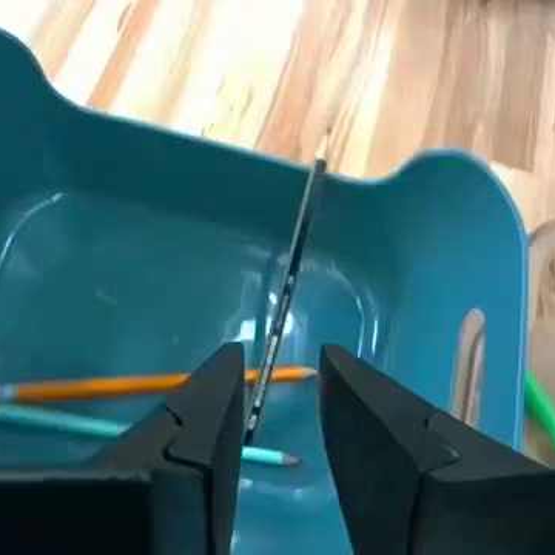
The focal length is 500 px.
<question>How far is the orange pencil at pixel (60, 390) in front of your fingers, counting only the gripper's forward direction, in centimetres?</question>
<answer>14.8 centimetres more.</answer>
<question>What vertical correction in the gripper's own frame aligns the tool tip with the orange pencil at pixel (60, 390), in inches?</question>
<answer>For the arm to point straight at the orange pencil at pixel (60, 390), its up/down shift in gripper coordinates is 3.9 inches down.</answer>
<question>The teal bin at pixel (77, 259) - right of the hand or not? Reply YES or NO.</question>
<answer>NO</answer>
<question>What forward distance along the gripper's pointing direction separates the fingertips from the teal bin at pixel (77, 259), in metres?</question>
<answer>Looks like 0.198 metres.</answer>
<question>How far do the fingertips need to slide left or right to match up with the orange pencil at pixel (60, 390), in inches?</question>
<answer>For the orange pencil at pixel (60, 390): 4.5 inches left.</answer>
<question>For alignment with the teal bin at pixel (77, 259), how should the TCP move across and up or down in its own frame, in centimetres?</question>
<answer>The sideways and vertical offset from the gripper's axis to the teal bin at pixel (77, 259) is 11.3 centimetres left and 3.7 centimetres down.</answer>
